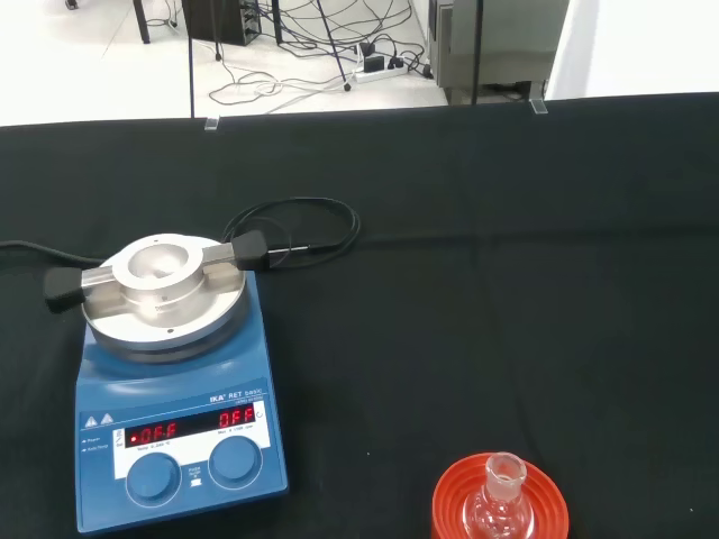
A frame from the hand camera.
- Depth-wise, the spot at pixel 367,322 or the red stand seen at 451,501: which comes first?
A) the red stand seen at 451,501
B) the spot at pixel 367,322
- A
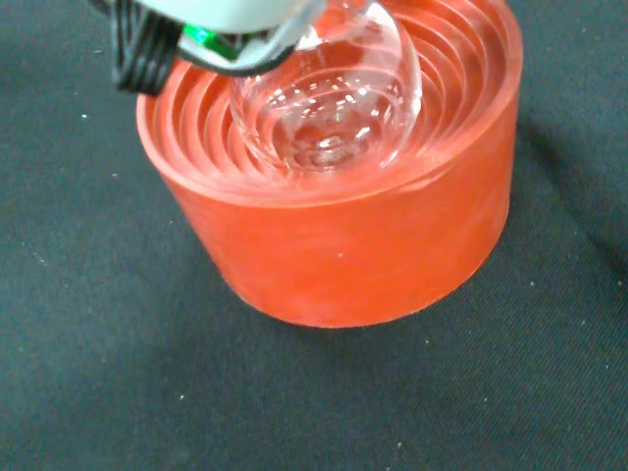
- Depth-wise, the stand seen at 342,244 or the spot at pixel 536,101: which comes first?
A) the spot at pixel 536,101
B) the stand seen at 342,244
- B
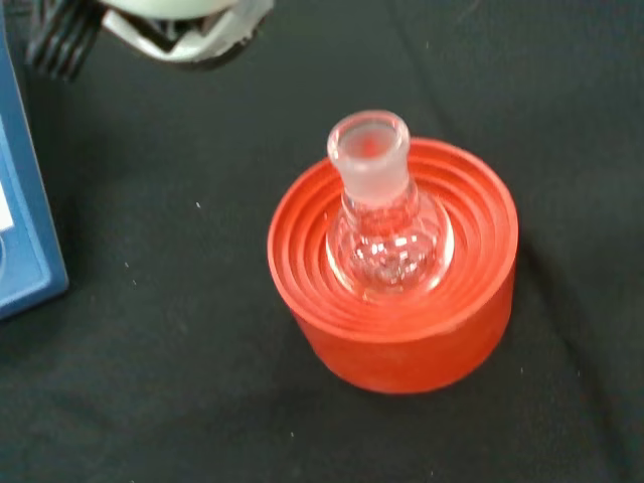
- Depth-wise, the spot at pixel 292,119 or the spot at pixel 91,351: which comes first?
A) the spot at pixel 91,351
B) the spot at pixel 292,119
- A
